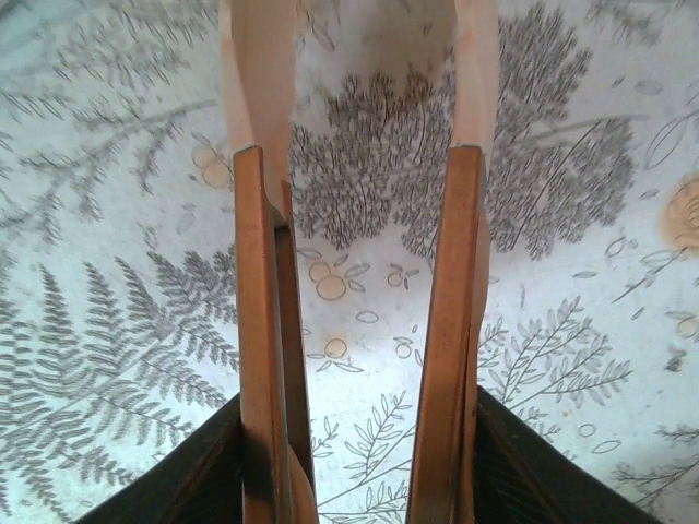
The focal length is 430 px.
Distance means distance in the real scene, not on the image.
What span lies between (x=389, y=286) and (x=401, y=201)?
3.2 cm

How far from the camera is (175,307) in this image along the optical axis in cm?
16.4

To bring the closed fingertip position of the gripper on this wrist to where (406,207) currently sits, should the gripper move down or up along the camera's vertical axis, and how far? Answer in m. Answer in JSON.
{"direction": "up", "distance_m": 0.054}

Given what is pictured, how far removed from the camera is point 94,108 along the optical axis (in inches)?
6.02

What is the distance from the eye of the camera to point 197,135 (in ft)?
0.51

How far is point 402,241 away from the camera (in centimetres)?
15.9

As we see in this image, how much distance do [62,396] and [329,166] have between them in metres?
0.14

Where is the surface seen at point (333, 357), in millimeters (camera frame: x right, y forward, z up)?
(-7, 167, -36)

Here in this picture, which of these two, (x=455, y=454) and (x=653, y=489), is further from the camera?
(x=653, y=489)

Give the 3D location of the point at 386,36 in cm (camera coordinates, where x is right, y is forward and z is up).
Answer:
(1.2, 14.8, 8.0)

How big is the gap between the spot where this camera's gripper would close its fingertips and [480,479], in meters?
0.03

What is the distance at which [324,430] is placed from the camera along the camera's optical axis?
17.2cm

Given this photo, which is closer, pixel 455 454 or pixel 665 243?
pixel 455 454

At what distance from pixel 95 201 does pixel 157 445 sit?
10.1cm

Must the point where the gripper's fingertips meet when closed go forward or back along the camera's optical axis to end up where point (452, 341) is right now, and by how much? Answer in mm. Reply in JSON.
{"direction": "back", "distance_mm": 17}

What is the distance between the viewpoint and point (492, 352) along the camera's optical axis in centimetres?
16.5

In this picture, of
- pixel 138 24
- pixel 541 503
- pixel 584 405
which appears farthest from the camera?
pixel 584 405

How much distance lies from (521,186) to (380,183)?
0.169 feet

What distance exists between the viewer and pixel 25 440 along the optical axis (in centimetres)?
17.4

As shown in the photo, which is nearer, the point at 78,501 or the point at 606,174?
the point at 606,174

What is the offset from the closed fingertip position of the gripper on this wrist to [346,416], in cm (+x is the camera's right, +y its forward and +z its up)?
(-0.4, 7.5, -2.8)

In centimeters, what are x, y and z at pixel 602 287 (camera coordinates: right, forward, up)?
(9.6, 16.1, -0.8)

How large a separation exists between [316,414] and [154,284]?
0.266ft

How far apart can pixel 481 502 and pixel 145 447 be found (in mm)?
145

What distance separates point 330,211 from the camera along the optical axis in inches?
6.20

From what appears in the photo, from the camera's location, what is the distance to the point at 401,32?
14.8 cm

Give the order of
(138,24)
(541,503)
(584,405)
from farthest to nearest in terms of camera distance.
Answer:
(584,405)
(138,24)
(541,503)
